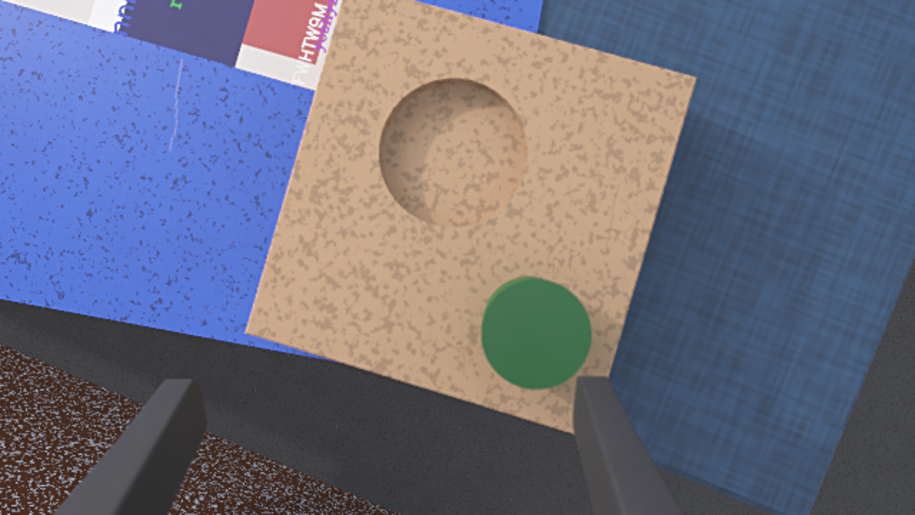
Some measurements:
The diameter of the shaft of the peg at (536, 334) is 0.025 m.
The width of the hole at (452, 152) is 0.040 m.
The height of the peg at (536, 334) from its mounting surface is 0.029 m.
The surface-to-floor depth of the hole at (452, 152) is 0.006 m.
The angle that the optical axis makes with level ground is 87°.
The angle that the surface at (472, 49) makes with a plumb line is 90°.
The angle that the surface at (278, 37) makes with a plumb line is 90°.
